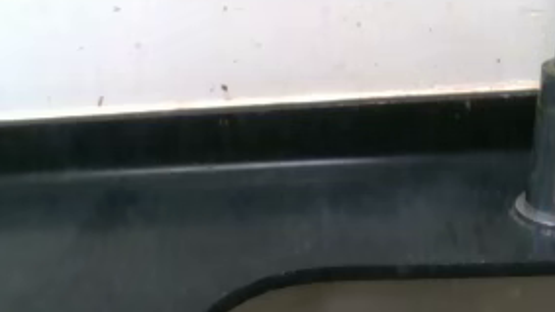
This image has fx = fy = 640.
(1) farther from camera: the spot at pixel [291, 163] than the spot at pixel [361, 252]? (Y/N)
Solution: Y.
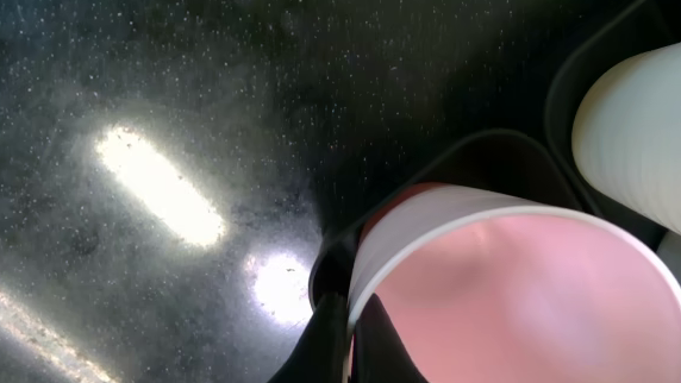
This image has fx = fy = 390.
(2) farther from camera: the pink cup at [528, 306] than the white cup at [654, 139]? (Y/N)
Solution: Y.
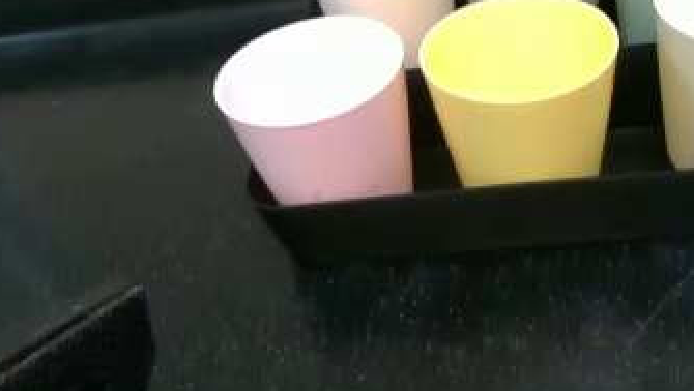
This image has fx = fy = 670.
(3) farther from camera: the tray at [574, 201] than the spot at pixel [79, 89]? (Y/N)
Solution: N.
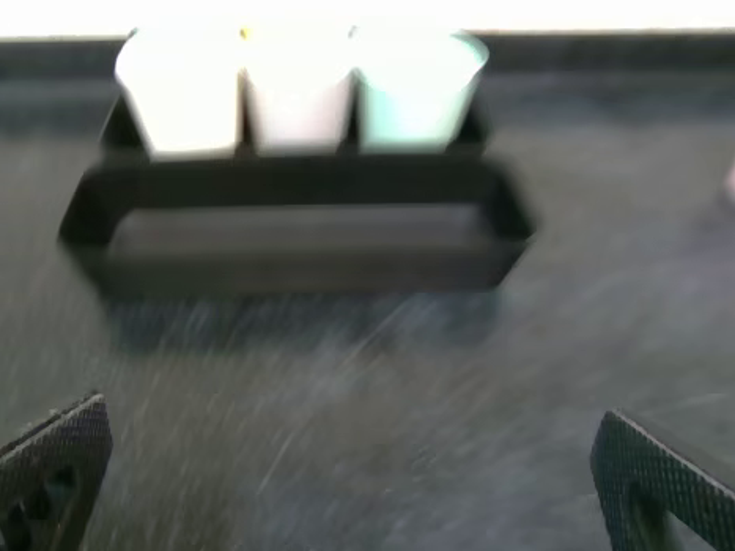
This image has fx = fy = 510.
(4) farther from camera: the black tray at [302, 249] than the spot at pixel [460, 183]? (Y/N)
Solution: N.
